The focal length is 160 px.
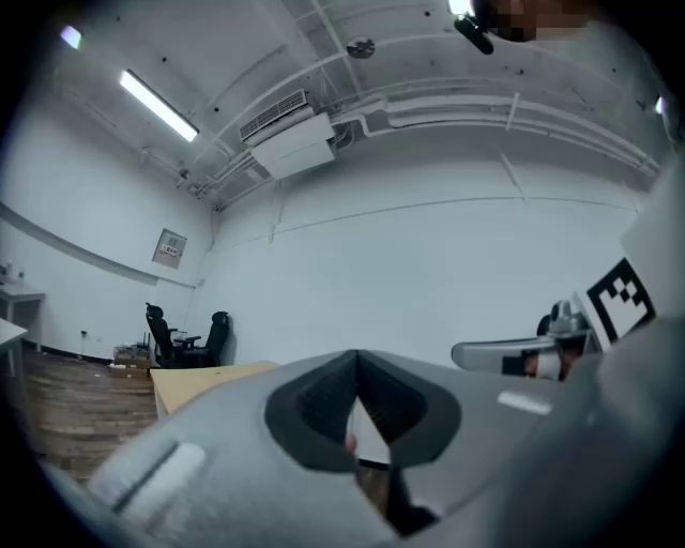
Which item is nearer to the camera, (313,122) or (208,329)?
(313,122)

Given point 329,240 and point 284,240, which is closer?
point 329,240

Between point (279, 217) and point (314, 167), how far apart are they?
0.850 m

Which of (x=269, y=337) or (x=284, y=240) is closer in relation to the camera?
(x=269, y=337)

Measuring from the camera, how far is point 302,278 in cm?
144.5

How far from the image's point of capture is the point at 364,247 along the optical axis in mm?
1311

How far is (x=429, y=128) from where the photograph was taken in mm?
1484

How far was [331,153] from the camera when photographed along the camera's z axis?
146.9cm

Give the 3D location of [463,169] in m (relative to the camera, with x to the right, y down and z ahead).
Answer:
(1.086, -0.968, 1.190)

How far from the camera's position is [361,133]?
1.606 meters

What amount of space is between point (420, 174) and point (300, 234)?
1331mm

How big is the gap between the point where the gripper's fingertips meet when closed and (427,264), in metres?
1.131

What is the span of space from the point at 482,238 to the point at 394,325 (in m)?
0.919

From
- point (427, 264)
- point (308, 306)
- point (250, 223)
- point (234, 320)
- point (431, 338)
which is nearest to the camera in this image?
point (431, 338)

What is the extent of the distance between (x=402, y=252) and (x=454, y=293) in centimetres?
47.3

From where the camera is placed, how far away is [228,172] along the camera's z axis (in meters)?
1.805

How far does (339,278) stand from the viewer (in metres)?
1.309

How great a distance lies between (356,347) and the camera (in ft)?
3.608

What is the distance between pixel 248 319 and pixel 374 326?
1351 millimetres

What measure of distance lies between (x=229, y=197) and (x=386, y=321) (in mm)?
3172

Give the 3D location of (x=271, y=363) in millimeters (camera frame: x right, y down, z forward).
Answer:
(-696, 823, 1251)

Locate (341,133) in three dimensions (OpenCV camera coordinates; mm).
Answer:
(-80, -1522, 1456)

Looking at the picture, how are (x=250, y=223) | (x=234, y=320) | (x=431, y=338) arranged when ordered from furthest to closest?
(x=250, y=223) → (x=234, y=320) → (x=431, y=338)

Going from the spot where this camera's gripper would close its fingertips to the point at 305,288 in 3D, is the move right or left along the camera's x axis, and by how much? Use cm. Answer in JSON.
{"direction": "left", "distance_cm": 39.5}

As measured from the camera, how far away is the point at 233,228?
2.233m

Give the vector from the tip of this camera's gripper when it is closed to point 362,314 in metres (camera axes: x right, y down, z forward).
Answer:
(0.088, 0.260, 1.051)

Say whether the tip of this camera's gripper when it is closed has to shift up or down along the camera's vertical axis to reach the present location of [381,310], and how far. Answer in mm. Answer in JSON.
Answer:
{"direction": "down", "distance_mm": 227}
